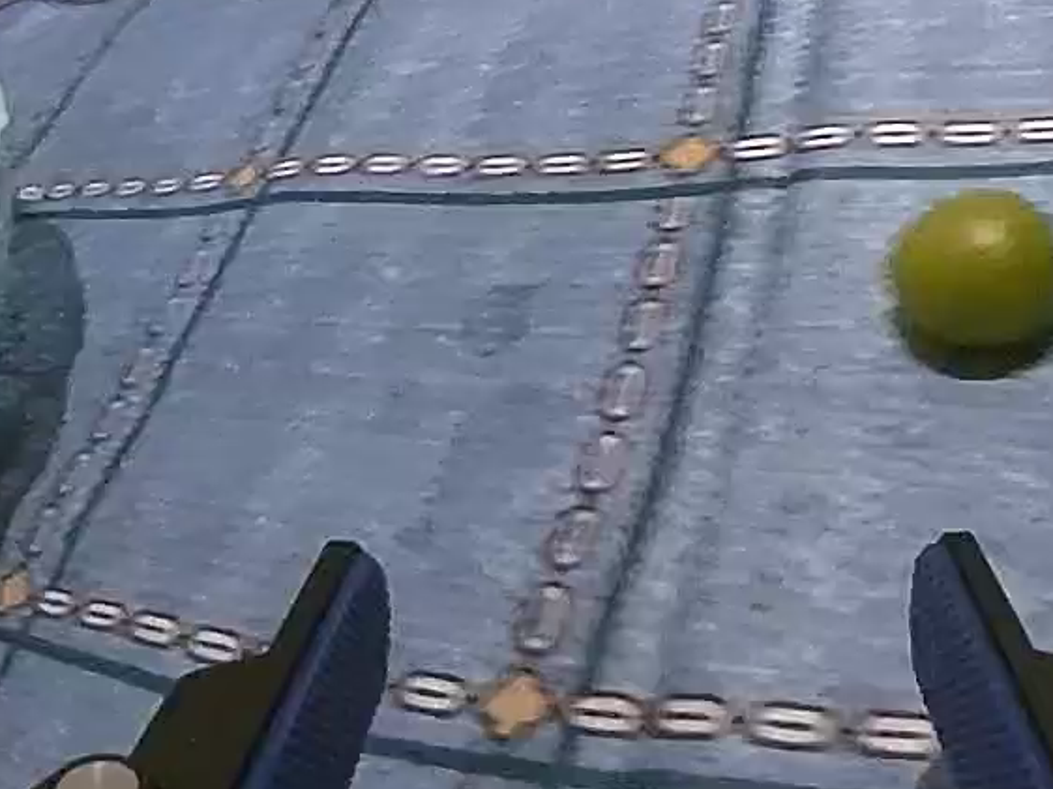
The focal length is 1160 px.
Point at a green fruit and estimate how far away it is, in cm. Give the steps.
Position in the image: (977, 276)
Opposite edges: (978, 192), (978, 349)
Size in the image = 349 - 192 = 157 px
Physical size ~ 2.7 cm
Distance from the camera = focal length * physical size / size in the image = 1160 * 2.7 / 157 = 19.9 cm
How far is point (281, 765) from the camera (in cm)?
8.2
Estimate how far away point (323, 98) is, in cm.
31.2
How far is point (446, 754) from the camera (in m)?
0.17
